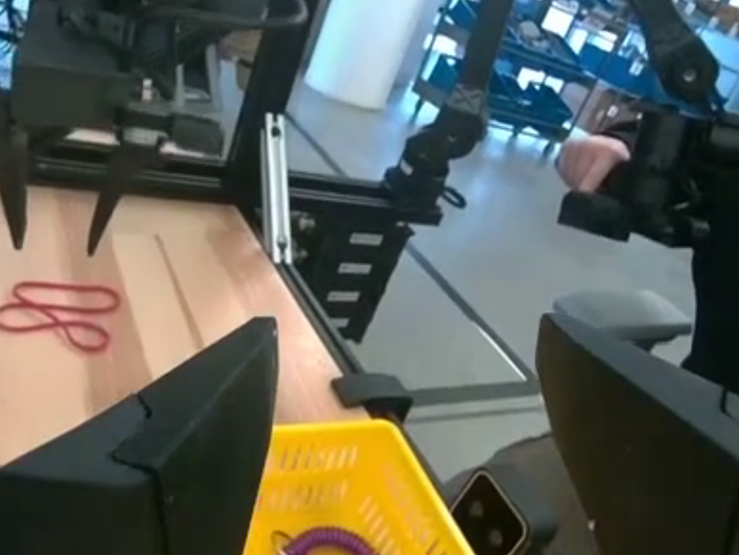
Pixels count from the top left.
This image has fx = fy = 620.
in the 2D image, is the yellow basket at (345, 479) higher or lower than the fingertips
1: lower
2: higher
1

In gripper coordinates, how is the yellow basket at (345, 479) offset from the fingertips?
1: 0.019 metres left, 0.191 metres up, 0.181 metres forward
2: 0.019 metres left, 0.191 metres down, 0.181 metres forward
2

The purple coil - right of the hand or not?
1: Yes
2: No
2

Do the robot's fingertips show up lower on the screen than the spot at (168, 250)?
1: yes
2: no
1

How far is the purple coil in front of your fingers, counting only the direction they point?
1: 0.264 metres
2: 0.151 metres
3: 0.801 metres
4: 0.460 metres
2

